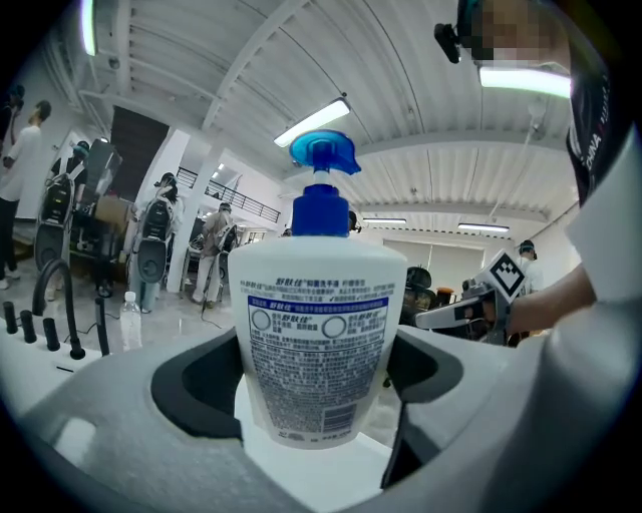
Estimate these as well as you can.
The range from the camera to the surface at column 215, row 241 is 6.1 feet.
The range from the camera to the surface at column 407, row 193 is 9.3 feet.
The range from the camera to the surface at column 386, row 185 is 9.2 feet.
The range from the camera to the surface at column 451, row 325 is 0.5 feet.
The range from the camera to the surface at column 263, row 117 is 5.6 feet.
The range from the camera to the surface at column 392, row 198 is 10.6 feet.
